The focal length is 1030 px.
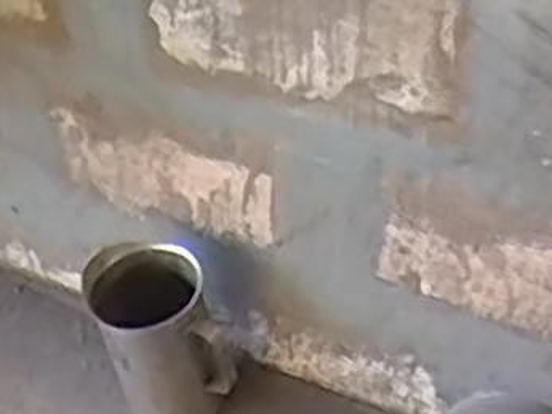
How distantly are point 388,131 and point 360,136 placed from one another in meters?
0.034

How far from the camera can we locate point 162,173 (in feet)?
3.832

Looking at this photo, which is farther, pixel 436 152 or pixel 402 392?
pixel 402 392

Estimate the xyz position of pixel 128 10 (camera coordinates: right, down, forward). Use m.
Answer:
(-0.149, -0.200, 1.051)

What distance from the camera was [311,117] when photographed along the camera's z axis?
1007 millimetres

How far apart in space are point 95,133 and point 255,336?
30.4cm

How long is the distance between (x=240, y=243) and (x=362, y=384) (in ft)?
0.710

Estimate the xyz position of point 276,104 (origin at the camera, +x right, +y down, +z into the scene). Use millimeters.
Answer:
(0, -102, 1018)

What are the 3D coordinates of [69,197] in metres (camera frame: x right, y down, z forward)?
(-0.253, -0.012, 1.276)

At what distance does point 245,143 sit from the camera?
107.0 cm

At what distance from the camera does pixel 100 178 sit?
122.9cm

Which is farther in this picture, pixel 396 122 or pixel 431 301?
pixel 431 301

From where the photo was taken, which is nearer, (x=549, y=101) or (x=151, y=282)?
(x=549, y=101)

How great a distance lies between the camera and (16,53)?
1170 mm

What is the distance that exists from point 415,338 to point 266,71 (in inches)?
13.08

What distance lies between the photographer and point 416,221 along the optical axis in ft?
3.324

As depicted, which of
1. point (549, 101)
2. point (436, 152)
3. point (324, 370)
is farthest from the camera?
point (324, 370)

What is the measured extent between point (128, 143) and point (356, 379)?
0.375 m

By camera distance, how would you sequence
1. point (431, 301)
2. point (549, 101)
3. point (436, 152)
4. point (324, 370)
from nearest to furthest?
1. point (549, 101)
2. point (436, 152)
3. point (431, 301)
4. point (324, 370)

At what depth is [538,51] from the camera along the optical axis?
0.836 meters

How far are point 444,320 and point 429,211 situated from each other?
136mm

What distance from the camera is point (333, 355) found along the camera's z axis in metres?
1.183

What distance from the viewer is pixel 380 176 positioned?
39.70 inches
